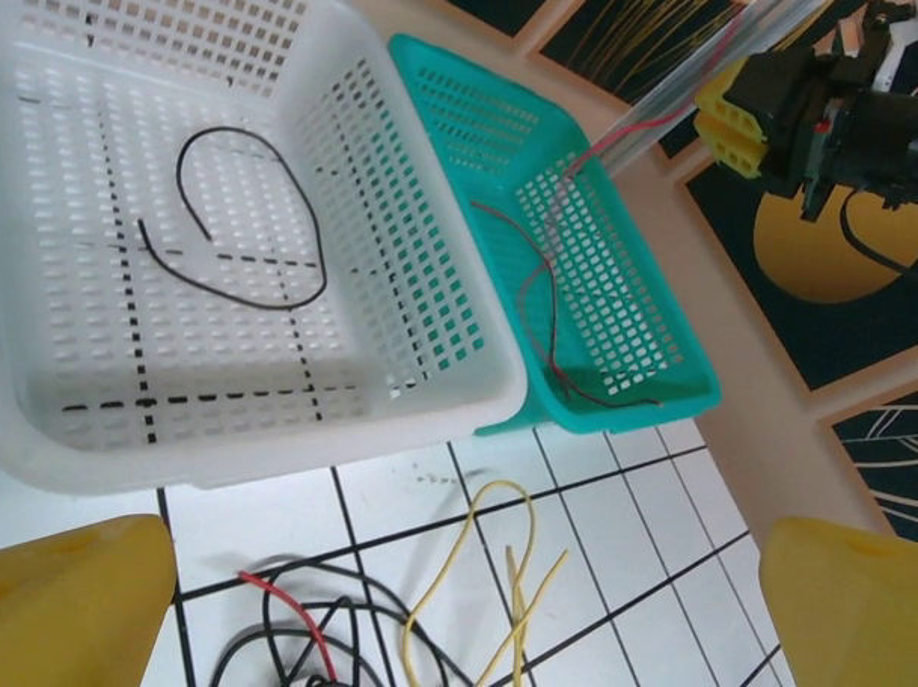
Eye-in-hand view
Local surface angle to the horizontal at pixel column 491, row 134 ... 83 degrees
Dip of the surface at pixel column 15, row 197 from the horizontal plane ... 21 degrees
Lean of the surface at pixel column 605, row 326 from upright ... 13 degrees
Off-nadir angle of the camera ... 51 degrees
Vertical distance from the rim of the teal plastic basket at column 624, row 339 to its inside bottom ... 10.1 centimeters
